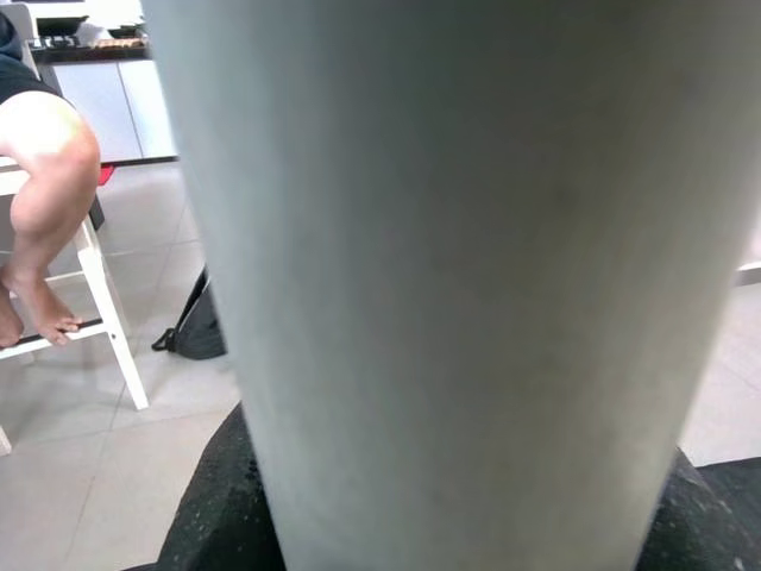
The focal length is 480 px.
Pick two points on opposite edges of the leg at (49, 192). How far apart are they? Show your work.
Actual span ≈ 50.7 cm
Edge pixels: (49, 94), (49, 339)
Apparent span = 339 - 94 = 245 px
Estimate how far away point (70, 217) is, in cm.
95.4
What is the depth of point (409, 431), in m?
0.05
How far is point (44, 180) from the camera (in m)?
0.89
